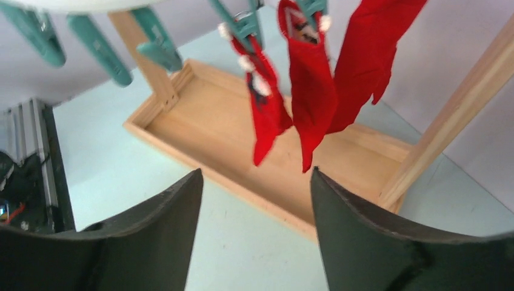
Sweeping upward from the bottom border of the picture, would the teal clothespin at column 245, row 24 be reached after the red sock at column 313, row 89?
yes
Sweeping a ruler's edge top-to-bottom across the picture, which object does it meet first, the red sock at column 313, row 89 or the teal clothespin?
the teal clothespin
